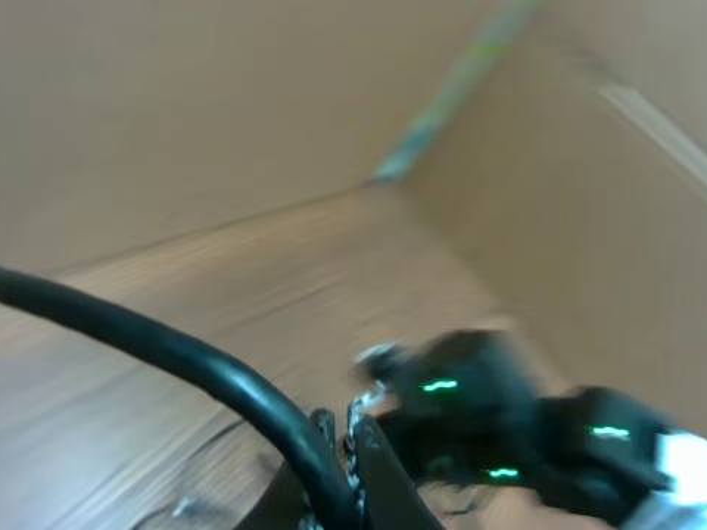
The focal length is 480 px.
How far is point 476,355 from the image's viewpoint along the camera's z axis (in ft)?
1.13

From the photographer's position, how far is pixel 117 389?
56.1cm

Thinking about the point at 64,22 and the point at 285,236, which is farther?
the point at 285,236

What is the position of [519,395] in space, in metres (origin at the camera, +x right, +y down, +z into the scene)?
(0.120, 0.094, 0.346)

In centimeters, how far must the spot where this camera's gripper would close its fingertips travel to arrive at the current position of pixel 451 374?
26.5

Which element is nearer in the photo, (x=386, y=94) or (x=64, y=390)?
(x=64, y=390)

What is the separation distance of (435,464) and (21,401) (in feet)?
1.45

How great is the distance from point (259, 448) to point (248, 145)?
0.41 m

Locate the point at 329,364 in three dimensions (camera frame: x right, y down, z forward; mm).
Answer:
(-37, 152, 731)

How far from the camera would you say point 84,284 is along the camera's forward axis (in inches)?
24.46

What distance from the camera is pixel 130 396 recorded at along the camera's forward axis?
563 mm

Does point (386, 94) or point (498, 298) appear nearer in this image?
point (386, 94)

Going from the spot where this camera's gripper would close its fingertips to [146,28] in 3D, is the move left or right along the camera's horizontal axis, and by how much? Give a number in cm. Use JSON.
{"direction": "left", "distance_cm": 18.8}

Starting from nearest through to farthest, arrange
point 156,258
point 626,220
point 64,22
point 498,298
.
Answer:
point 64,22 < point 156,258 < point 626,220 < point 498,298

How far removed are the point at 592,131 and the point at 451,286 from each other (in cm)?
39.0

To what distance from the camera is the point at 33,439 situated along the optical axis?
0.49m

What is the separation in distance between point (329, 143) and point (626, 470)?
66.0cm

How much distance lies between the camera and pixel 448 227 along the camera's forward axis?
106.1 cm

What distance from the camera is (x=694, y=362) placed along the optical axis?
0.81 metres

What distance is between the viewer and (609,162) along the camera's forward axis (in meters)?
0.82

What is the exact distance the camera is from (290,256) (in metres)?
0.83

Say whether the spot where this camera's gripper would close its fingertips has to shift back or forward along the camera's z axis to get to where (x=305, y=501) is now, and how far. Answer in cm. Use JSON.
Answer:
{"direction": "back", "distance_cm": 3.3}

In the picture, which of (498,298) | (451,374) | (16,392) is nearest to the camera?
(451,374)

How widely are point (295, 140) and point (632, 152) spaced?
0.56 metres

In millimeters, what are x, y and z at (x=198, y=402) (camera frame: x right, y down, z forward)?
(-195, 173, 598)

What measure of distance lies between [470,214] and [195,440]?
704 mm

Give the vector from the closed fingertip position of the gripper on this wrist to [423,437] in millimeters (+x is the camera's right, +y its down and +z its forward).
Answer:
(55, 98, 268)
